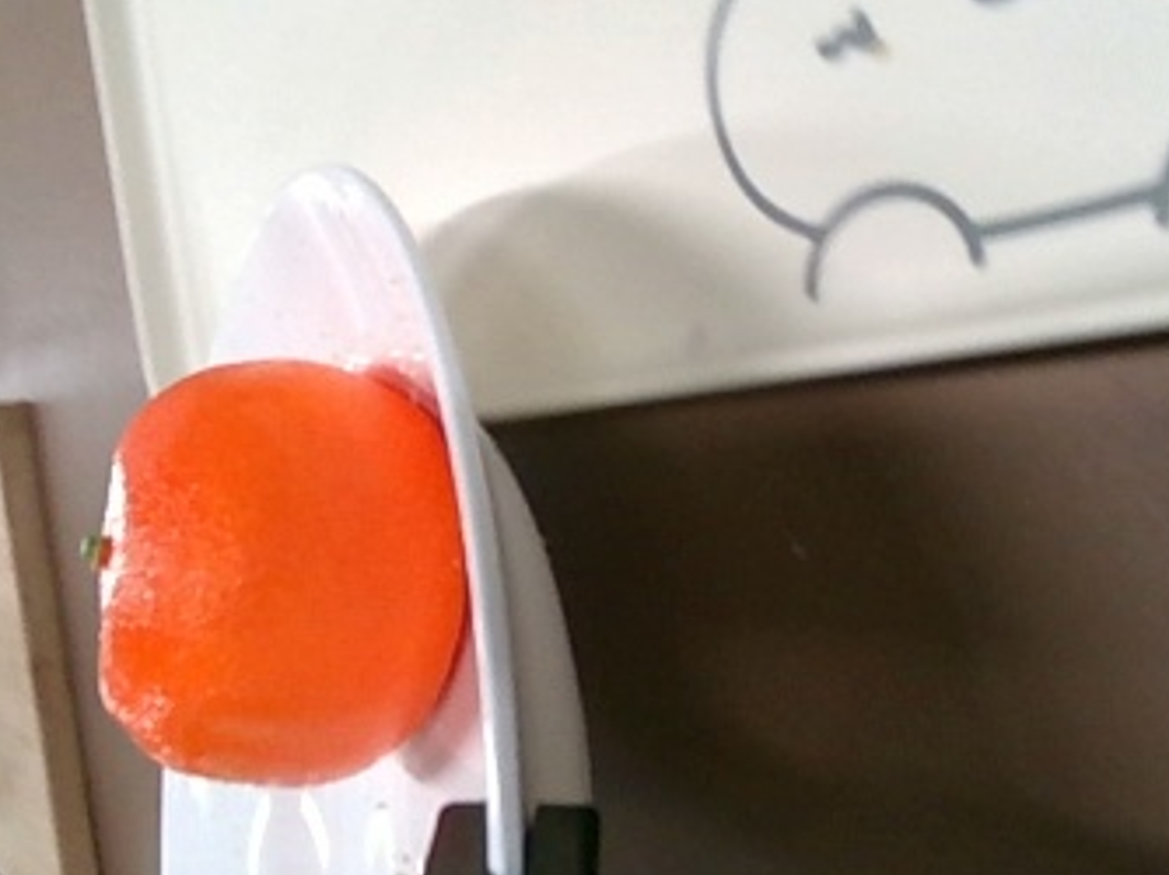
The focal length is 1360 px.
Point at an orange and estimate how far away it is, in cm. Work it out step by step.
Position in the image: (281, 551)
Edge pixels: (280, 362), (280, 782)
Size in pixels = 782 - 362 = 420 px
Physical size ≈ 6.7 cm
Distance = focal length × physical size / size in pixels = 1360 × 6.7 / 420 = 21.7 cm
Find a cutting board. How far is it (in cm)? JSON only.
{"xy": [1, 768], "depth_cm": 63.2}
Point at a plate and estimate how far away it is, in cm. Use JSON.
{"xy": [274, 873], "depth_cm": 29.3}
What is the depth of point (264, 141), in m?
0.341
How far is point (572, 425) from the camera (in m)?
0.254
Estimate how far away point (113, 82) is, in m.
0.407
